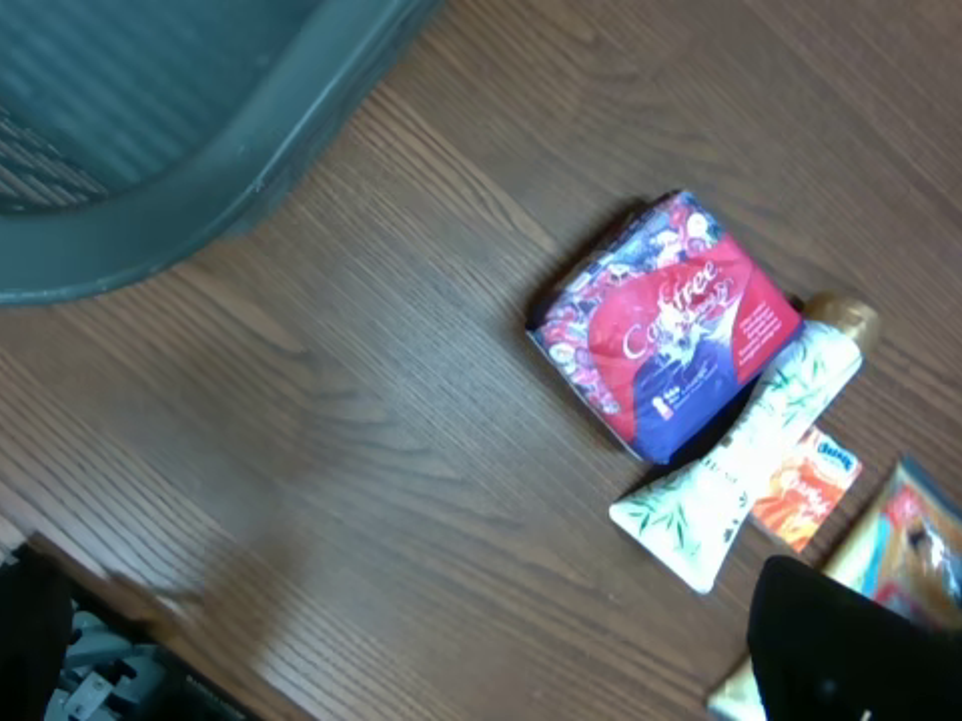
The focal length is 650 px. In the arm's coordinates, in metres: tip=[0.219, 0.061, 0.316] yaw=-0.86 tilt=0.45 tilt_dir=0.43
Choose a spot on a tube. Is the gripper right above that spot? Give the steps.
Tube: pixel (684, 513)
Where the gripper would land: (329, 402)
Offset right in the picture: about 0.218 m
Offset up in the picture: about -0.065 m
Picture right, in the arm's axes = (cos(yaw), sin(yaw)) = (cos(-0.86), sin(-0.86)) = (0.652, -0.758)
Picture up, in the arm's axes = (-sin(yaw), cos(yaw)) = (0.758, 0.652)
Move = offset right * picture right + offset up * picture up = 0.218 * (0.652, -0.758) + (-0.065) * (0.758, 0.652) = (0.093, -0.208) m
Goal = tip + move = (0.219, 0.061) + (0.093, -0.208) = (0.312, -0.147) m
Length of the move = sqrt(0.093^2 + (-0.208)^2) = 0.228 m
Lined up (within 0.02 m)? 0.228 >= 0.02, so no
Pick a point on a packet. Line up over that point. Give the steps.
Packet: pixel (666, 323)
Where the gripper would land: (329, 402)
Offset right in the picture: about 0.193 m
Offset up in the picture: about 0.052 m
Picture right, in the arm's axes = (cos(yaw), sin(yaw)) = (cos(-0.86), sin(-0.86)) = (0.652, -0.758)
Picture up, in the arm's axes = (-sin(yaw), cos(yaw)) = (0.758, 0.652)
Move = offset right * picture right + offset up * picture up = 0.193 * (0.652, -0.758) + 0.052 * (0.758, 0.652) = (0.165, -0.112) m
Goal = tip + move = (0.219, 0.061) + (0.165, -0.112) = (0.384, -0.051) m
Length of the move = sqrt(0.165^2 + (-0.112)^2) = 0.199 m
Already lined up (within 0.02 m)? 0.199 >= 0.02, so no
